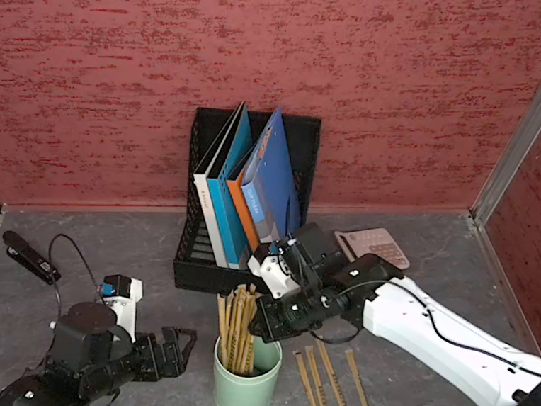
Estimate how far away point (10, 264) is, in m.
1.12
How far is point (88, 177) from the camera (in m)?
1.19
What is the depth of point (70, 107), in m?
1.05
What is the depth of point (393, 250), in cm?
113.7
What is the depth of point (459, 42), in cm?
93.8
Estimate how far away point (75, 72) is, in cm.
98.5
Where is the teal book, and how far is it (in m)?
(226, 224), 0.924 m
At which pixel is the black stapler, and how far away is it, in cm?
(18, 250), 110.9 cm
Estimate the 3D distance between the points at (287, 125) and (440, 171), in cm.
39.8
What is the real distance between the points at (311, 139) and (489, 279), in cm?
51.6
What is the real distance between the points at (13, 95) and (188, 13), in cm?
39.5
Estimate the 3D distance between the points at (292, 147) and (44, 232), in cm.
59.7
